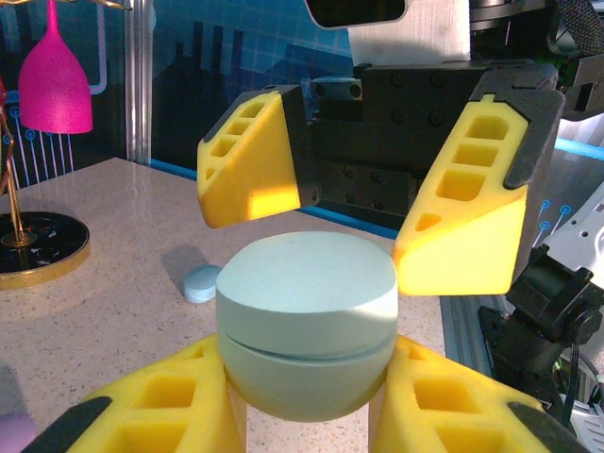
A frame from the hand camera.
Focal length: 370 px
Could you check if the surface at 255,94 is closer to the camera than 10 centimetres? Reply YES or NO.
NO.
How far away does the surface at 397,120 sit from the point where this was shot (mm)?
156 millimetres.
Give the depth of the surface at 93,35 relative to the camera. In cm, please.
66 centimetres.
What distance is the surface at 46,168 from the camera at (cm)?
65 centimetres.
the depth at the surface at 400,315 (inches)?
20 inches.
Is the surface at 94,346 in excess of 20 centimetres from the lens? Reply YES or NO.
YES.
